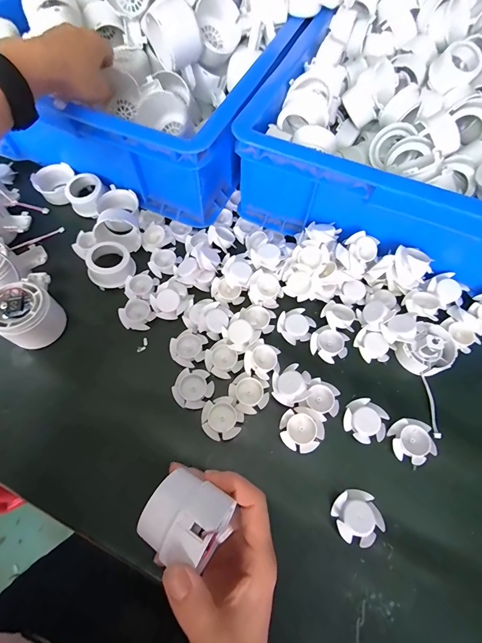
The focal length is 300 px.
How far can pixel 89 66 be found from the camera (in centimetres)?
30.4

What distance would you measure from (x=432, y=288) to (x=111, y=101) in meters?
0.450

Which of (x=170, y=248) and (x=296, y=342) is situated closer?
(x=296, y=342)

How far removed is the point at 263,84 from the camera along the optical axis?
34.7 cm

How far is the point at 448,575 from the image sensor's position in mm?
262

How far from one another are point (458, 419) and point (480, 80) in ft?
1.368

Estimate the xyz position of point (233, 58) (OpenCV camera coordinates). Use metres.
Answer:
(-0.011, -0.349, 0.404)

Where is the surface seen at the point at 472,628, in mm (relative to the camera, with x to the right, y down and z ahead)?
(185, 244, 242)

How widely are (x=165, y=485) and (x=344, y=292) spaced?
0.276 metres

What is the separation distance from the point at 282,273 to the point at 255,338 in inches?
3.52

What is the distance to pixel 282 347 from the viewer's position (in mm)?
341

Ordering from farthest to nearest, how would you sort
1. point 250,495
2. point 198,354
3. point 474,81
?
point 474,81 → point 198,354 → point 250,495

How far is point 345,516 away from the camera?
0.864 ft

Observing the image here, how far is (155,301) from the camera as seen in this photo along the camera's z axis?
343 millimetres

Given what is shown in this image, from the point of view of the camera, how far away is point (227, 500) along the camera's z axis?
208 millimetres

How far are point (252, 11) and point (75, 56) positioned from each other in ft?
0.842

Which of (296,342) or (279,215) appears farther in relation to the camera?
(279,215)

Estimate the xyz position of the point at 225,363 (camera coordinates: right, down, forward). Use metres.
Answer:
(-0.017, 0.046, 0.331)

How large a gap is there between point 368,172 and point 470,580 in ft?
1.211

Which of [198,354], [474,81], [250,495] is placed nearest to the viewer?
[250,495]

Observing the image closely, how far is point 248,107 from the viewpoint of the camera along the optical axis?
1.074 feet

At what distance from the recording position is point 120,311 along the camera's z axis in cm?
34.5

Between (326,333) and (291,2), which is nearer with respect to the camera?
(326,333)
